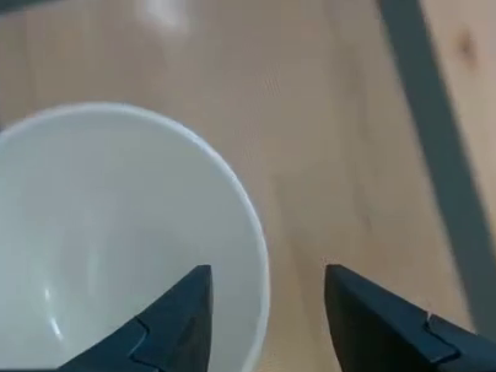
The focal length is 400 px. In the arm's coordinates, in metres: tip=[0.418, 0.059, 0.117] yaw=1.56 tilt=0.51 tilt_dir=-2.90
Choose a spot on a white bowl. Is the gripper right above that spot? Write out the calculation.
White bowl: pixel (96, 201)
Spot straight below the gripper: (288, 278)
Gap right in the picture: about -0.102 m
Gap up in the picture: about 0.042 m
Picture right, in the arm's axes = (cos(yaw), sin(yaw)) = (cos(1.56), sin(1.56)) = (0.011, 1.000)
Picture up, in the arm's axes = (-sin(yaw), cos(yaw)) = (-1.000, 0.011)
Move = gap right * picture right + gap up * picture up = -0.102 * (0.011, 1.000) + 0.042 * (-1.000, 0.011) = (-0.043, -0.102) m
Goal = tip + move = (0.418, 0.059) + (-0.043, -0.102) = (0.375, -0.043) m
Distance to move = sqrt((-0.043)^2 + (-0.102)^2) = 0.111 m
Lined up (within 0.02 m)? 0.111 >= 0.02, so no
